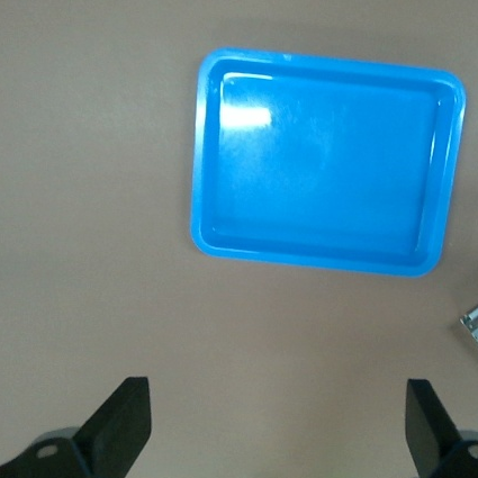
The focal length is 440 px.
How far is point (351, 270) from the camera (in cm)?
61.3
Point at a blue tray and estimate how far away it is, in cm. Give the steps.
Position in the image: (325, 155)
Opposite edges: (194, 148), (453, 176)
Span in pixels = √((453 − 194)² + (176 − 148)²) = 261 px
True span ≈ 33.2 cm
Distance = focal length × true span ÷ span in pixels = 440 × 33.2 ÷ 261 = 56.0 cm
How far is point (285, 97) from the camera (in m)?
0.564
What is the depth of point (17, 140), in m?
0.575
